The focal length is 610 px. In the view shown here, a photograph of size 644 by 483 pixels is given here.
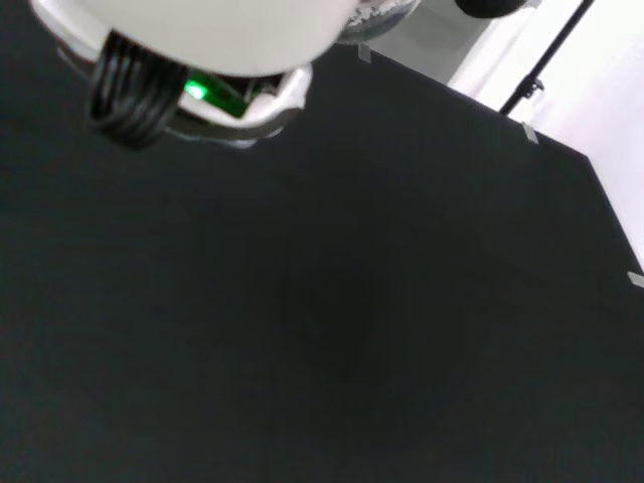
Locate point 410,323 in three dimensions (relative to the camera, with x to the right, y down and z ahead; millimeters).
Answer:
(71, 68, 511)

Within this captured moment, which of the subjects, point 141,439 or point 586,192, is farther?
point 586,192

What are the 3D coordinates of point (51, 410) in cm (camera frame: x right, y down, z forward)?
(-14.5, 8.9, 33.1)

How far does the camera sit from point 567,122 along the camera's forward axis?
104.1 cm

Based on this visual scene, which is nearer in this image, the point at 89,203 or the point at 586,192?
the point at 89,203

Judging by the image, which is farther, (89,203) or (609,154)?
(609,154)

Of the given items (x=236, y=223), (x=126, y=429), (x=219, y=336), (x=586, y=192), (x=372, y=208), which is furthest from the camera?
(x=586, y=192)

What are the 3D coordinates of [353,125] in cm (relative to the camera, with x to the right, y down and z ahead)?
(3.2, -12.9, 67.4)

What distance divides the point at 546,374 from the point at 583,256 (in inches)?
9.13

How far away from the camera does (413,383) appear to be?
1.536ft

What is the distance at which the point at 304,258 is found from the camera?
19.70 inches

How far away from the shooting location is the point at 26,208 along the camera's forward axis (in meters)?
0.404

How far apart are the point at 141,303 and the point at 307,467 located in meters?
0.148

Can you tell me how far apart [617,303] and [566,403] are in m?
0.210

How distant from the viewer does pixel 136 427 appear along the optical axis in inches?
13.63

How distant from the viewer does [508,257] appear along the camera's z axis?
0.652 m

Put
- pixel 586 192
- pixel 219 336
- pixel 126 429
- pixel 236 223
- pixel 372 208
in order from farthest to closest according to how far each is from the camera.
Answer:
pixel 586 192 → pixel 372 208 → pixel 236 223 → pixel 219 336 → pixel 126 429

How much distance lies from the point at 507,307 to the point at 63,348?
402mm

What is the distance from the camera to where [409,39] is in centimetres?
110.4

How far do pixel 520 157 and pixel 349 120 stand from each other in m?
0.280

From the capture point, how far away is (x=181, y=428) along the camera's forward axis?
0.358m

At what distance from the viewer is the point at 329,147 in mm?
623

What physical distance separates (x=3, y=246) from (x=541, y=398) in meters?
0.431
